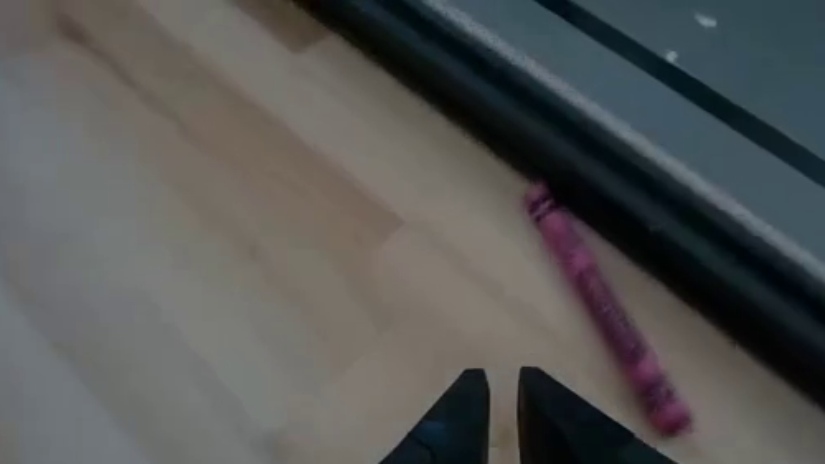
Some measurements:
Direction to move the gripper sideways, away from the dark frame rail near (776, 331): left.
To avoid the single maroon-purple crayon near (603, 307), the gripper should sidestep left.
